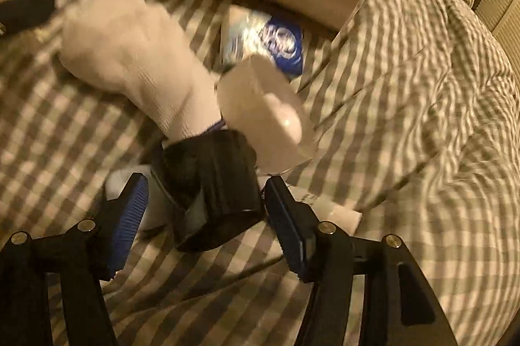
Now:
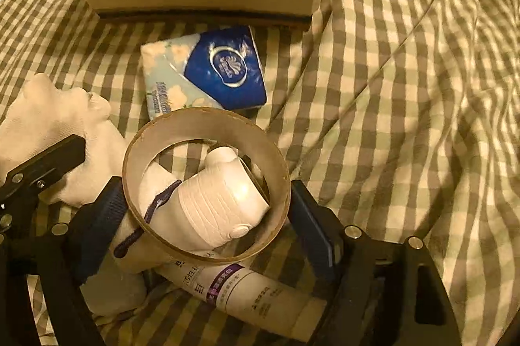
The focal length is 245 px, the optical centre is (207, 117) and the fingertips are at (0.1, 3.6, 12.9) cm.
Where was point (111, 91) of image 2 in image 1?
[186, 30]
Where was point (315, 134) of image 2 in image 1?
[328, 108]
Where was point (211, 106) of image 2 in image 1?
[270, 64]
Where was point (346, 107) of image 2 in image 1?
[348, 97]
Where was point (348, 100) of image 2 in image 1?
[350, 94]
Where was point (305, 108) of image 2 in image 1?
[323, 90]
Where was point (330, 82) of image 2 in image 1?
[341, 79]
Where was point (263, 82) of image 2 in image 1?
[302, 62]
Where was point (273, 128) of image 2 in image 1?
[301, 96]
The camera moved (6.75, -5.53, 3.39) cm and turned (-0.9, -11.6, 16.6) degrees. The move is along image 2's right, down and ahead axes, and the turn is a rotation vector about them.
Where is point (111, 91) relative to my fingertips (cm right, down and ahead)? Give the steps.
Match in image 1: (186, 30)
Lens distortion: small
With the camera's turn undone = (186, 30) rotated by (0.9, 11.6, -16.6) degrees = (210, 29)
Shift in x = 210 - 111 = 99 px
Pixels from centre = 210 - 207 = 3 px
Depth = (focal length · move right - pixels from centre · move ahead) / shift = (245 · 6.75 - 3 · 3.39) / 99 = (1653.75 - 10.17) / 99 = 1643.58 / 99 = 16.6 cm
Right of the camera ≈ -6.9 cm
Down from the camera ≈ -1.9 cm
Offset = (right, down, depth) - fingertips = (-6.9, -1.9, 16.6) - (0.1, 3.6, 12.9) = (-7.0, -5.5, 3.7) cm
Between the fingers? no
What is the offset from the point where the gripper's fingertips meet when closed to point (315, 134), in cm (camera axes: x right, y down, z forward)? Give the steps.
Match in image 1: (328, 108)
Lens distortion: too large to triangulate
Depth ≈ 12.8 cm
Right of the camera ≈ 6.1 cm
Down from the camera ≈ 1.0 cm
Offset = (right, down, depth) - fingertips = (6.1, 1.0, 12.8) - (0.1, 3.6, 12.9) = (6.0, -2.6, -0.1) cm
Between the fingers? no
